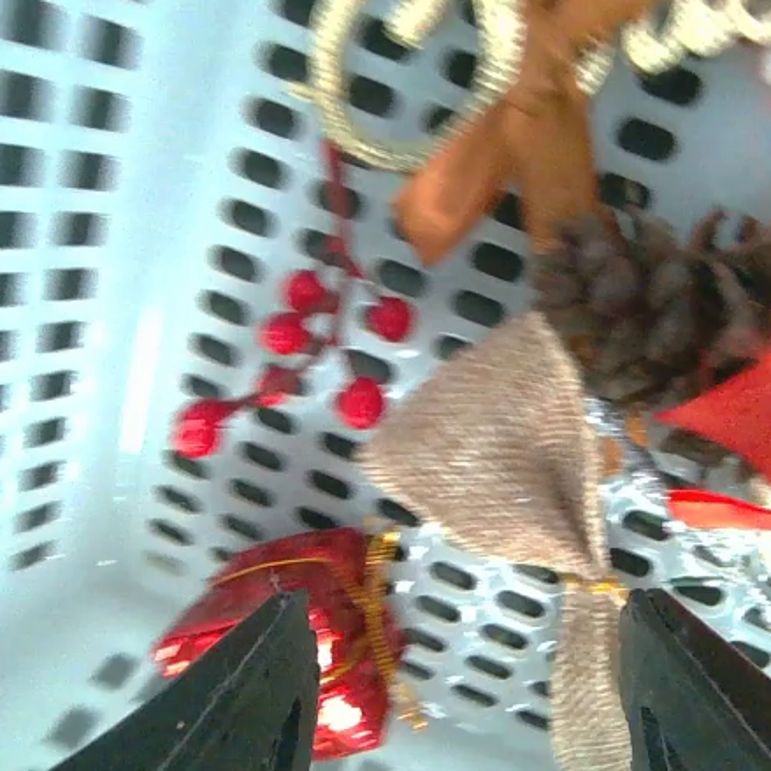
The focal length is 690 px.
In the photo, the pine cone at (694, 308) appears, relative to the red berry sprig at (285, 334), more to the right.
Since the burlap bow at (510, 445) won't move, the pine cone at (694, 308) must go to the left in the image to meet it.
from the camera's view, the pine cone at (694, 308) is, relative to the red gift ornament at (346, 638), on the right.
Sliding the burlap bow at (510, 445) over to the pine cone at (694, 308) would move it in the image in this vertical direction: up.
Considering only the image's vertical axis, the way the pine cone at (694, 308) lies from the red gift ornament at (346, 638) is up.
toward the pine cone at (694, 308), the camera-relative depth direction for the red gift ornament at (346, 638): closer
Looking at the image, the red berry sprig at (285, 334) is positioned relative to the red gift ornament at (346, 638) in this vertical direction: up.
